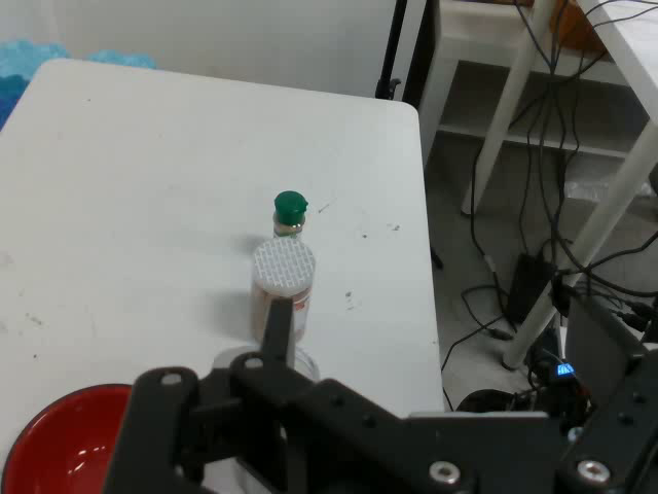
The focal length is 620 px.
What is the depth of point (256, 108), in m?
0.956
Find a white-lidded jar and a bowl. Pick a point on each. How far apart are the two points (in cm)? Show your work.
White-lidded jar: at (284, 261), depth ≈ 61.9 cm
Bowl: at (60, 455), depth ≈ 56.6 cm
Difference in the image plane ≈ 26.3 cm
Depth difference = 61.9 − 56.6 = 5.3 cm
Total distance = √(difference in the image plane² + depth difference²) = √(26.3² + 5.3²) = 26.8 cm
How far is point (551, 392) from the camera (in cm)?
102.8
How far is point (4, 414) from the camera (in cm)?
61.1
